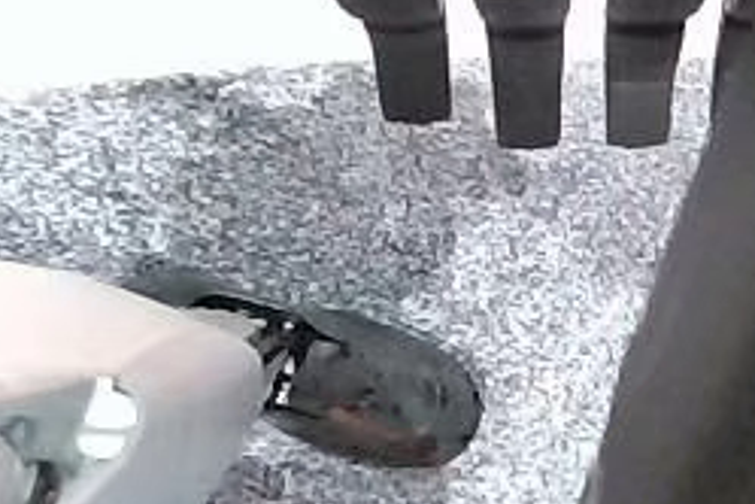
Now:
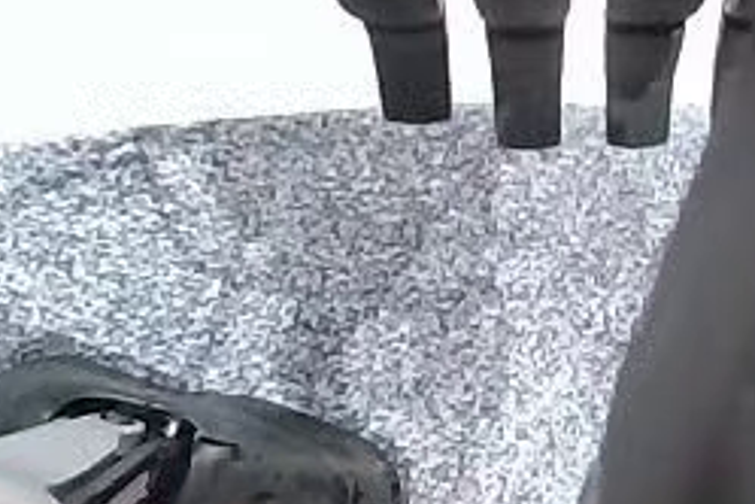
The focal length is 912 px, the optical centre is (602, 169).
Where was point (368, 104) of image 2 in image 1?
hidden
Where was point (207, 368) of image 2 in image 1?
[308, 282]
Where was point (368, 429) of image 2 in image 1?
[448, 342]
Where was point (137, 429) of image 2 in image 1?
[261, 323]
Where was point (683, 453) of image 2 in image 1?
on the gripper
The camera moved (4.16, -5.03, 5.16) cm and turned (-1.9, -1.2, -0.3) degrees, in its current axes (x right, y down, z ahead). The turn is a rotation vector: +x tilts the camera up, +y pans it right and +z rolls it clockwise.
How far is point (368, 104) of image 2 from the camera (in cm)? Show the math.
Match in image 1: hidden, so can't triangulate
Estimated depth ≈ 45.2 cm
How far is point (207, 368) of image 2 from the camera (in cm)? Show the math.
Match in image 1: (308, 282)
Lens distortion: small
Corrected for the turn = (308, 282) rotated by (1.9, 1.2, 0.3) degrees = (329, 249)
Disparity in x = 329 - 207 = 122 px
Pixels from centre = 329 - 602 = -273 px
Depth = (focal length * move right - pixels from centre * move ahead) / disparity = (912 * 4.16 - (-273) * 5.16) / 122 = (3793.92 - (-1408.68)) / 122 = 5202.6 / 122 = 42.6 cm
